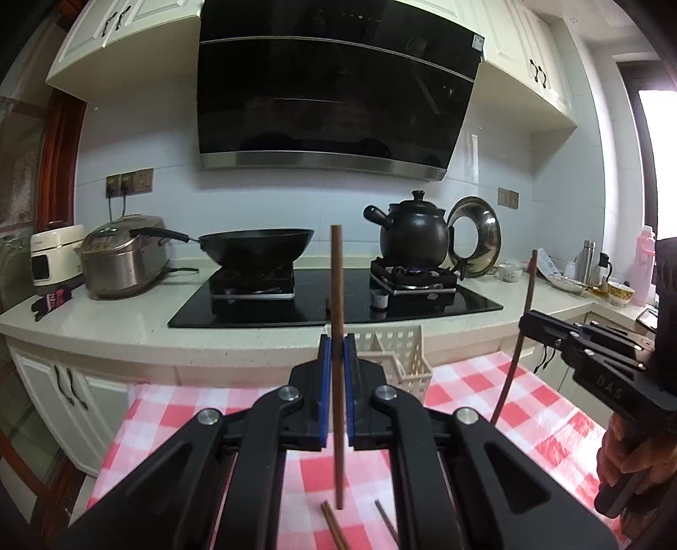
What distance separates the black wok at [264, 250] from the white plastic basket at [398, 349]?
Approximately 352 millimetres.
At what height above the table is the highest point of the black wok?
Approximately 255 millimetres.
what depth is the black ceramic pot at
Approximately 670 millimetres.
